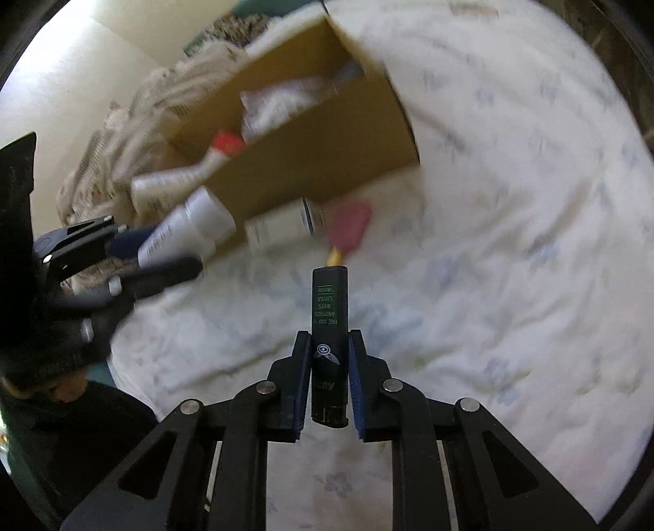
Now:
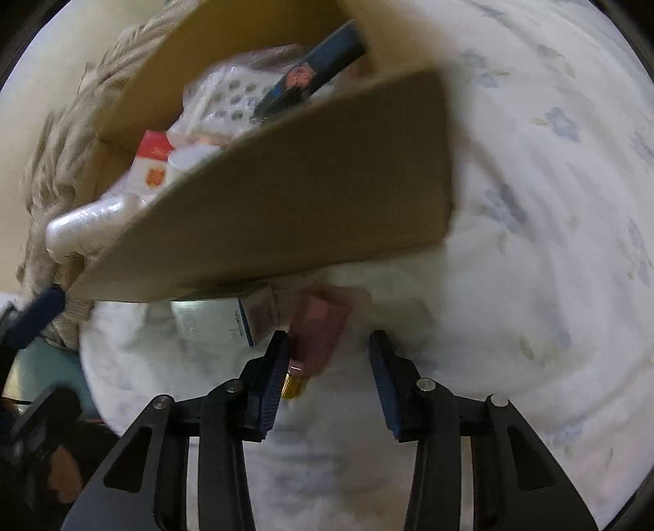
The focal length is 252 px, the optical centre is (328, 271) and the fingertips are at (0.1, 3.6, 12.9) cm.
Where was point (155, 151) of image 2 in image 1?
[225, 143]
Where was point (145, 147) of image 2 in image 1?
[217, 140]
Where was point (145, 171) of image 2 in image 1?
[218, 156]
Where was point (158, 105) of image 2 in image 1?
[222, 116]
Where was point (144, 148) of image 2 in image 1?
[217, 141]
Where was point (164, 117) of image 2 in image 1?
[225, 124]
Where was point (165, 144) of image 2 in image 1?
[234, 137]
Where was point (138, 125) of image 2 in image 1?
[205, 130]
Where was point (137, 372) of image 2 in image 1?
[184, 329]
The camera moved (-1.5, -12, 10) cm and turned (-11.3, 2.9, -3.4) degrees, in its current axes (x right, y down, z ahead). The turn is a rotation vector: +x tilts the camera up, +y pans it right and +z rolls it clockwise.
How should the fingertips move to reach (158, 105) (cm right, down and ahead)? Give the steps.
Same point in image 1: (222, 116)
Lens distortion: too large to triangulate
Estimated depth: about 15.5 cm
Right of the camera: about -15.8 cm
Down from the camera: about -15.4 cm
From the fingertips = (right, down, depth) - fingertips = (-15.8, -15.4, 15.5) - (0.1, 3.6, 12.9) = (-15.9, -19.0, 2.6) cm
Between the fingers? no
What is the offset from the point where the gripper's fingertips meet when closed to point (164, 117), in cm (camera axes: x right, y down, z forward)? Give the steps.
Same point in image 1: (225, 124)
Lens distortion: too large to triangulate
Estimated depth: about 17.1 cm
Right of the camera: about -15.9 cm
Down from the camera: about -15.1 cm
From the fingertips = (right, down, depth) - fingertips = (-15.9, -15.1, 17.1) - (0.1, 3.6, 12.9) = (-16.0, -18.7, 4.2) cm
Between the fingers? no
